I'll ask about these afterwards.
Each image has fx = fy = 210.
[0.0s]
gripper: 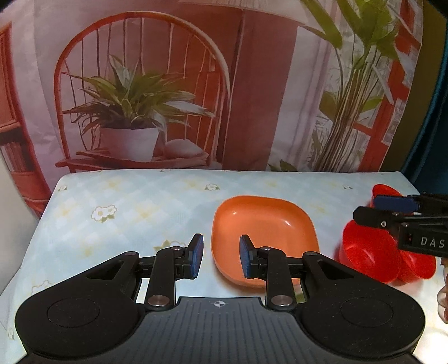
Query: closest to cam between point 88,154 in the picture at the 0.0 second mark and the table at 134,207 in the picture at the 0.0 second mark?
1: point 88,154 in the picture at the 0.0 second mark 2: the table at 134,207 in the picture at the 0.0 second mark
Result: 2
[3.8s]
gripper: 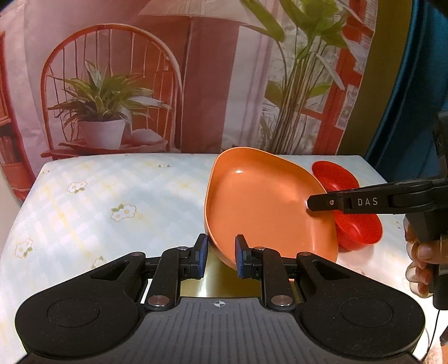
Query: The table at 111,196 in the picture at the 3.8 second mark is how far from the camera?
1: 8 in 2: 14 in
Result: 2
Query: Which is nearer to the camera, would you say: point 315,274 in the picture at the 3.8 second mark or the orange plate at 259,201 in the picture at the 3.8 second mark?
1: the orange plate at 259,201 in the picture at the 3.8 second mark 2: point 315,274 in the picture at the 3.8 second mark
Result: 2
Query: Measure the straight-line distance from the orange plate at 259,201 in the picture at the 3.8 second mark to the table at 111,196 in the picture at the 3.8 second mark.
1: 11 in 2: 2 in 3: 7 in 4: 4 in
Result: 1
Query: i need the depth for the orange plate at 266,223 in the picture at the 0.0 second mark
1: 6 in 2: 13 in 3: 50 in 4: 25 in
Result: 2
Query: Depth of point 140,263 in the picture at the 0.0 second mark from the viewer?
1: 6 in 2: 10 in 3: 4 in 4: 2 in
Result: 3
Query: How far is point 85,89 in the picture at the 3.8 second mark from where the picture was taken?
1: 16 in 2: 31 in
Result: 1
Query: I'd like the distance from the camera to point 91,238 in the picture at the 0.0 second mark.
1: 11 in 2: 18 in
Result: 1
